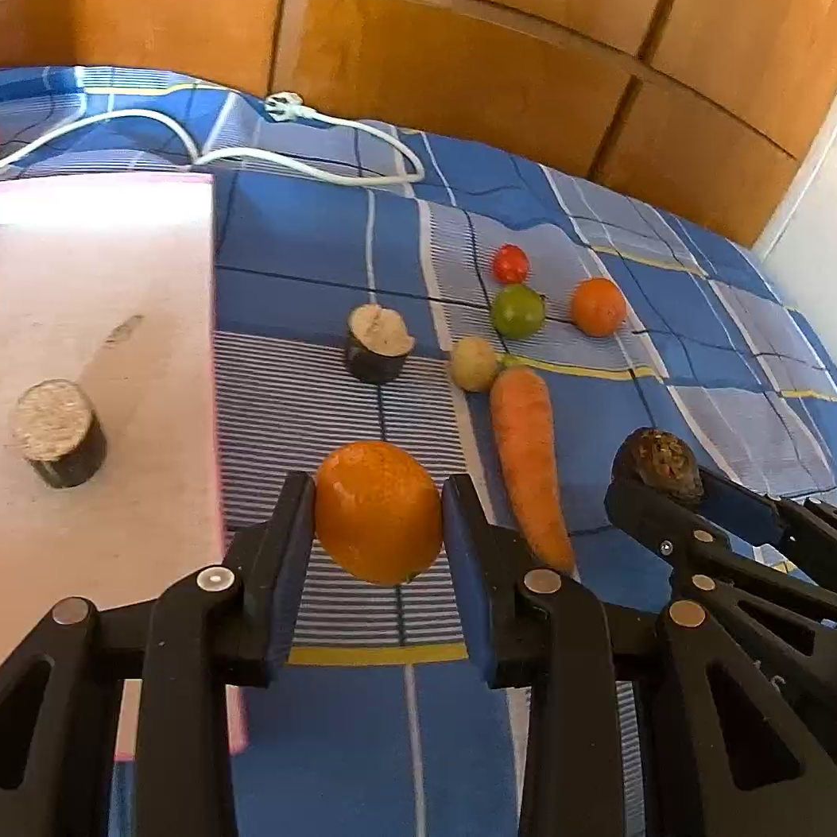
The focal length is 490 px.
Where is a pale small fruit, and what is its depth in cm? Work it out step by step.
Position in the image: (474, 362)
Opposite edges: (472, 391), (476, 336)
Apparent size = √((476 − 472)² + (391 − 336)²) = 55 px
True size ≈ 2.8 cm
Distance from the camera = focal length × true size / apparent size = 490 × 2.8 / 55 = 24.9 cm
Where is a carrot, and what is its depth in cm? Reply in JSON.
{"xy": [525, 452], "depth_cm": 20.4}
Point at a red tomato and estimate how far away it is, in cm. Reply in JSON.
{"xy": [512, 261], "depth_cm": 31.8}
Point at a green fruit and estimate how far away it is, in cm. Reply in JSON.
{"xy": [515, 309], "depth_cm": 27.5}
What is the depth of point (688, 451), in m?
0.168
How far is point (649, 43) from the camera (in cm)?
40.8
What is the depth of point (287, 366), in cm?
23.3
